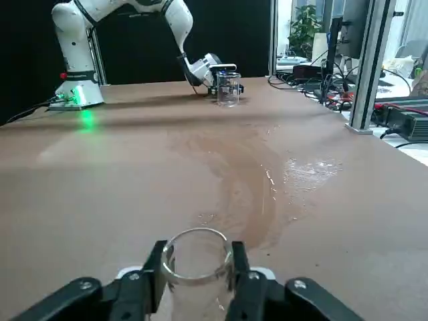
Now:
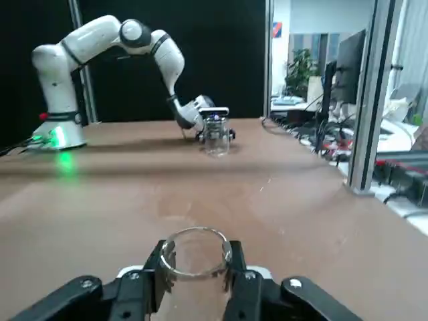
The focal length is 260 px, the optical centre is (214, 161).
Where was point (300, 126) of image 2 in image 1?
[305, 81]
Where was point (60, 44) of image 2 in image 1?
[72, 3]
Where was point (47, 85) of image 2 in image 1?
[66, 44]
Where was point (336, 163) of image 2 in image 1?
[338, 111]
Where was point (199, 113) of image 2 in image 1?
[209, 69]
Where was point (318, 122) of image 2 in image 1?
[323, 76]
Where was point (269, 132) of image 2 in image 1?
[275, 88]
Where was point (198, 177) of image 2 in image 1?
[216, 124]
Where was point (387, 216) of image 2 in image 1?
[381, 147]
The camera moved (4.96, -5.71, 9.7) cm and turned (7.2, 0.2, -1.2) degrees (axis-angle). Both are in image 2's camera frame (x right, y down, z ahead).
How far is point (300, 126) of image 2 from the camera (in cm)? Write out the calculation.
Match in image 1: (305, 81)
Lens distortion: small
Corrected for the turn = (305, 81) rotated by (-7.2, -0.2, 1.2) degrees = (303, 118)
Shift in y = 118 − 126 = -8 px, too small to triangulate
Depth by eye ≈ 131.0 cm
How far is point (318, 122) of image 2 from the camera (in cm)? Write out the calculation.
Match in image 1: (323, 76)
Lens distortion: small
Corrected for the turn = (323, 76) rotated by (-7.2, -0.2, 1.2) degrees = (320, 113)
Shift in y = 113 − 122 = -9 px, too small to triangulate
Depth by eye ≈ 132.7 cm
